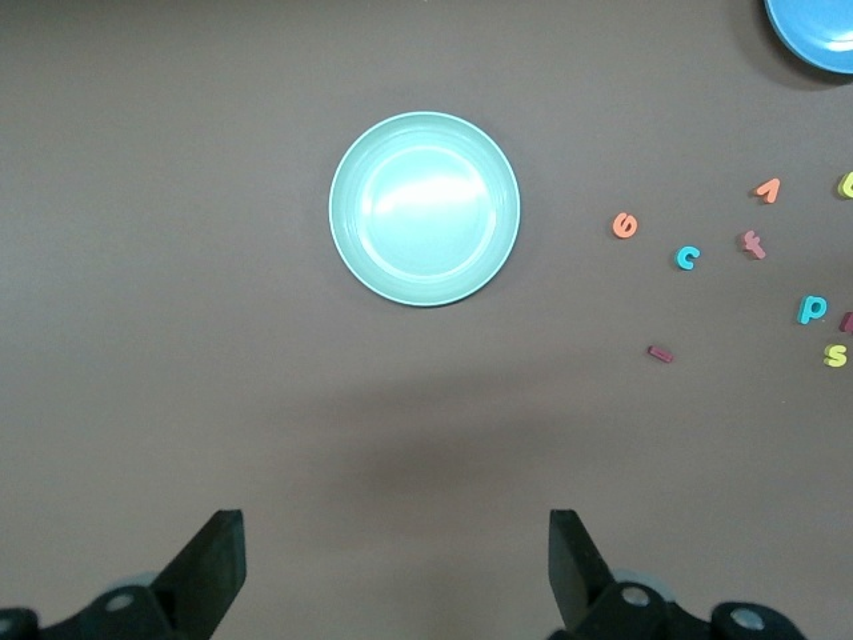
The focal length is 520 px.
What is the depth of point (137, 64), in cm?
54.0
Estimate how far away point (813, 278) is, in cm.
56.9
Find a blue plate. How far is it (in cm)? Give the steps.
Location: (424, 203)
Opposite edges: (424, 112), (424, 306)
Span in pixels = 306 - 112 = 194 px
Actual span ~ 19.8 cm
Depth = focal length * actual span / span in pixels = 520 * 19.8 / 194 = 53.1 cm
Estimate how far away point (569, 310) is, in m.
0.572
